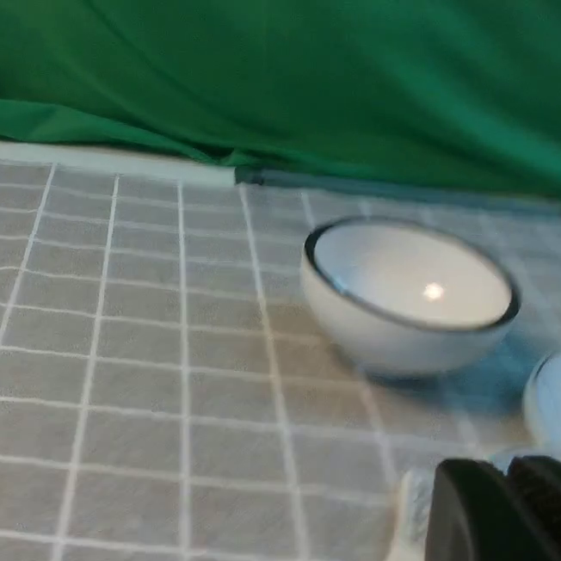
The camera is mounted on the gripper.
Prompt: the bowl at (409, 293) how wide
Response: 10.3 cm

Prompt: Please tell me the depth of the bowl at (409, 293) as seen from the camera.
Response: 42.8 cm

